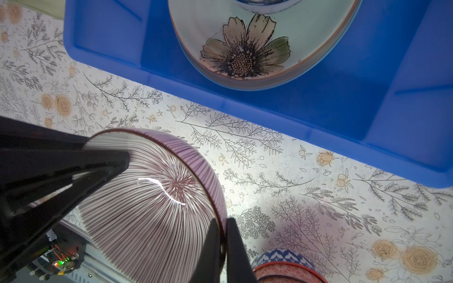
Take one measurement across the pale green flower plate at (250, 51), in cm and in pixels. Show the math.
True size ≈ 7.5 cm
Opposite edges: (264, 15), (264, 88)
Size in pixels = 88 - 15 = 73 px
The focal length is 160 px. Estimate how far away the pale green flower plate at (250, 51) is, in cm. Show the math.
Depth = focal length × true size / size in pixels = 160 × 7.5 / 73 = 16.4 cm
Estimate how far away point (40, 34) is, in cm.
29.2
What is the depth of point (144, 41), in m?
0.24
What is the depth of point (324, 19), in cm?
15.2
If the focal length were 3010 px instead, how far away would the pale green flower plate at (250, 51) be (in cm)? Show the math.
Depth = focal length × true size / size in pixels = 3010 × 7.5 / 73 = 309.2 cm
